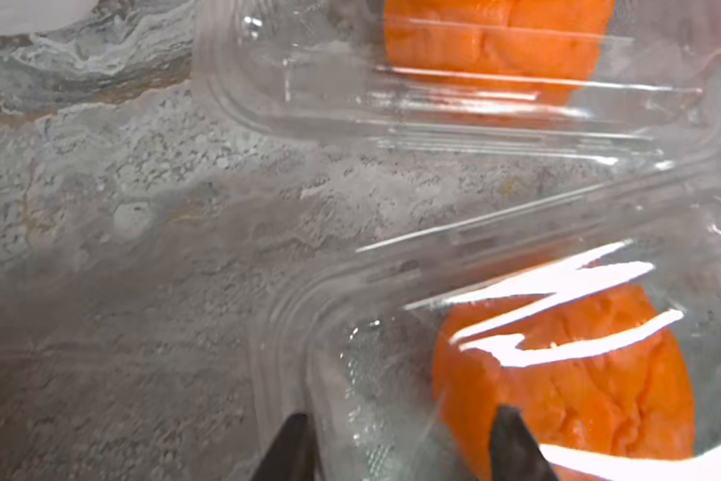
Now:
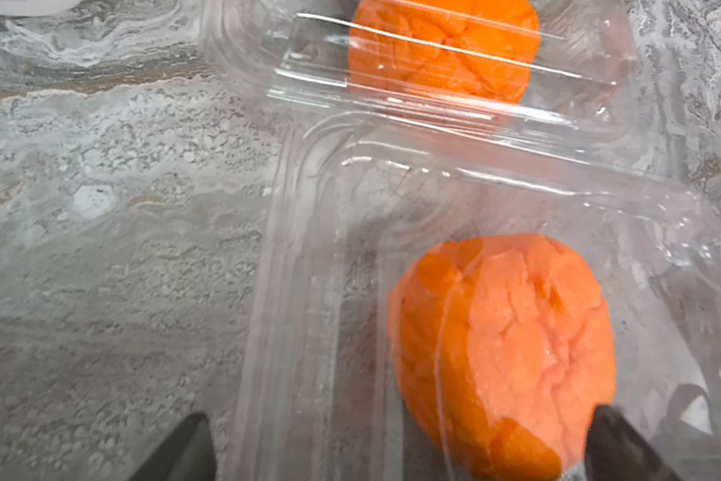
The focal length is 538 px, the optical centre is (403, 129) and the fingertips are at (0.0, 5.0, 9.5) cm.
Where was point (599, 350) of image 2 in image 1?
[671, 400]
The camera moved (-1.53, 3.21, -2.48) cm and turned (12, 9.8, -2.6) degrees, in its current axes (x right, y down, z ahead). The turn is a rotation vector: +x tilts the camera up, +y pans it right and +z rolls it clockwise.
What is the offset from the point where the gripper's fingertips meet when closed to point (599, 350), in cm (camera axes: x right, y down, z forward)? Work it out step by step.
In image 1: (671, 400)
Lens distortion: small
Without the rotation = (671, 400) rotated by (-12, -9.8, 2.6) degrees = (577, 545)
Disparity in y = 545 - 350 = 195 px
Pixels from centre = 545 - 129 = 416 px
Depth = (focal length × move down - pixels from centre × move ahead) / disparity = (538 × 3.21 - 416 × (-2.48)) / 195 = (1726.98 - (-1031.68)) / 195 = 2758.66 / 195 = 14.1 cm
Right of the camera ≈ 5.2 cm
Down from the camera ≈ 5.5 cm
From the fingertips = (right, down, depth) - fingertips = (5.2, 5.5, 14.1) - (0.0, 5.0, 9.5) = (5.2, 0.5, 4.6) cm
Between the fingers? no
